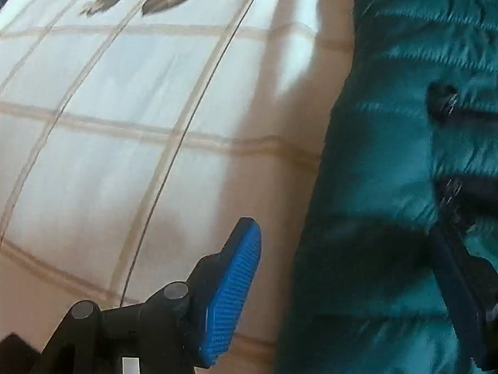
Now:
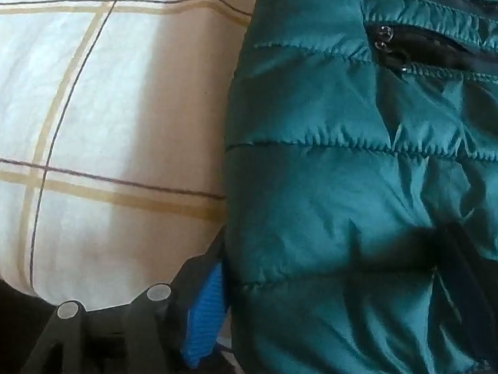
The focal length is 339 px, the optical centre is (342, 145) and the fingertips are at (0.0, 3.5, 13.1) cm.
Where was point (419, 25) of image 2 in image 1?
[487, 171]
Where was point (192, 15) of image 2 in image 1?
[260, 160]
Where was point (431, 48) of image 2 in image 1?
out of view
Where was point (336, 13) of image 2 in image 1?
[403, 172]
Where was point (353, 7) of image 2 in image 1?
[420, 163]
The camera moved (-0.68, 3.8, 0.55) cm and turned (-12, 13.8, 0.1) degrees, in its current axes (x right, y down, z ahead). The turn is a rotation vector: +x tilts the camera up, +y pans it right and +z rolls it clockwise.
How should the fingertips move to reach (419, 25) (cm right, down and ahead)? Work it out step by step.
In image 1: (487, 171)
Lens distortion: too large to triangulate
Estimated depth ≈ 15.1 cm
Right of the camera ≈ 3.7 cm
Down from the camera ≈ -5.7 cm
From the fingertips = (right, down, depth) − fingertips = (3.7, -5.7, 15.1) − (0.0, 3.5, 13.1) = (3.7, -9.2, 2.0) cm
Between the fingers? no
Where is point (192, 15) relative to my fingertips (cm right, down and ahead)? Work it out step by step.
In image 1: (260, 160)
Lens distortion: too large to triangulate
Estimated depth ≈ 15.1 cm
Right of the camera ≈ -7.6 cm
Down from the camera ≈ -6.6 cm
From the fingertips = (right, down, depth) − fingertips = (-7.6, -6.6, 15.1) − (0.0, 3.5, 13.1) = (-7.6, -10.1, 2.0) cm
Between the fingers? no
